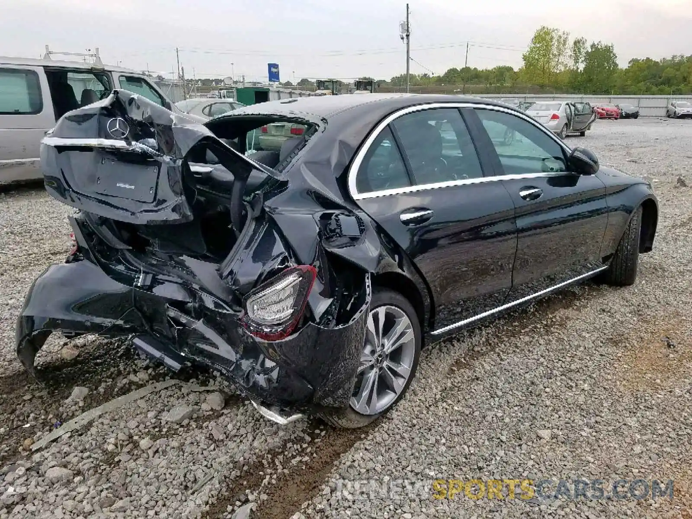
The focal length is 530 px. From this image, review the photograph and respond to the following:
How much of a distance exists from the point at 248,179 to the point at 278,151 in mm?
601

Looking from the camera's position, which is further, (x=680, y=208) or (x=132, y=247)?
(x=680, y=208)

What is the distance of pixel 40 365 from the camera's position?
125 inches

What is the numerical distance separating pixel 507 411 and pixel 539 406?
0.19m

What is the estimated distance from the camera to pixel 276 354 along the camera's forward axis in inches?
84.1

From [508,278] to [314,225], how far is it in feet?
5.29

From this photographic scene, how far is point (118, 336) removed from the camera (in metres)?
2.65

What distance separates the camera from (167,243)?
8.21ft

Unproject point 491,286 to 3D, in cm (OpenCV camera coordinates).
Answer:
(90, 17, 328)

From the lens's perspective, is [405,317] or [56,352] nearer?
[405,317]

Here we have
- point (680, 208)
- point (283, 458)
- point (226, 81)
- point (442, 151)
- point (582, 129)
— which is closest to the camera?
point (283, 458)

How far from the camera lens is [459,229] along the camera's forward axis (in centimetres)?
297

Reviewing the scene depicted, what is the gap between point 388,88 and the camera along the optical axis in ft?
169

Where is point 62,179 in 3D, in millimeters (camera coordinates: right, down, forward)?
(-1327, -376, 2500)

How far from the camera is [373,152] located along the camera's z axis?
2.75 m

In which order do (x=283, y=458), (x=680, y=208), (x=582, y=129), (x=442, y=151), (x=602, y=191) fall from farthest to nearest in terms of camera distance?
1. (x=582, y=129)
2. (x=680, y=208)
3. (x=602, y=191)
4. (x=442, y=151)
5. (x=283, y=458)

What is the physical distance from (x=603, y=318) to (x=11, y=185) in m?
9.48

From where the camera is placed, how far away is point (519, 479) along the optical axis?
7.80 feet

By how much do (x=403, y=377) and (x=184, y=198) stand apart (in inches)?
57.7

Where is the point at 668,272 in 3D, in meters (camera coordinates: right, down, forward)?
(3.04, 0.12, 5.03)

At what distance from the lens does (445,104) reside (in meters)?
3.21

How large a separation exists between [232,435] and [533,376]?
5.90ft

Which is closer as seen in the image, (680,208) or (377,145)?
(377,145)
